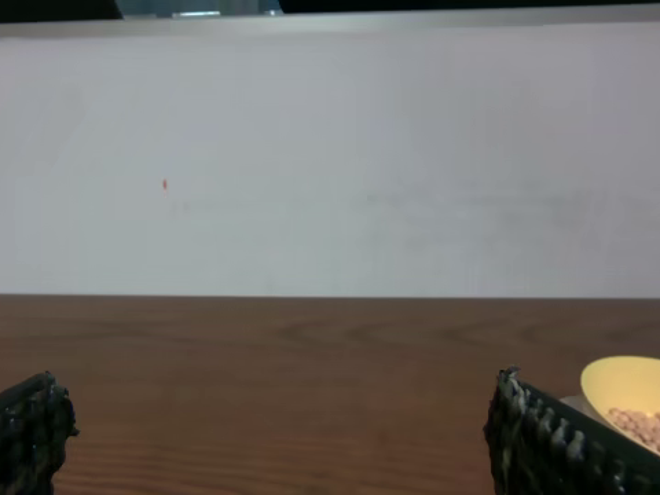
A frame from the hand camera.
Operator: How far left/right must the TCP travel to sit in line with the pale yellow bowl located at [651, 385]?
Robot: right: 27.7 centimetres
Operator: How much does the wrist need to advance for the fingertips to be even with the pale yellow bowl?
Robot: 18.3 centimetres
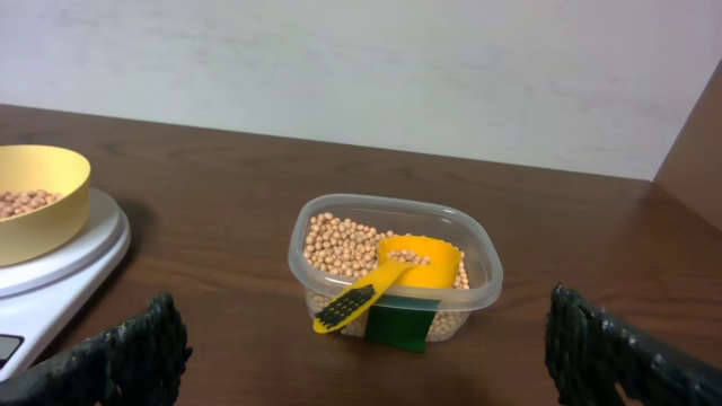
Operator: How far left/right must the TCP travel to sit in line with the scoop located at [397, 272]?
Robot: right: 2.6 centimetres
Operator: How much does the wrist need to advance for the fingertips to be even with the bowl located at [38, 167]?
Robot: 22.2 centimetres
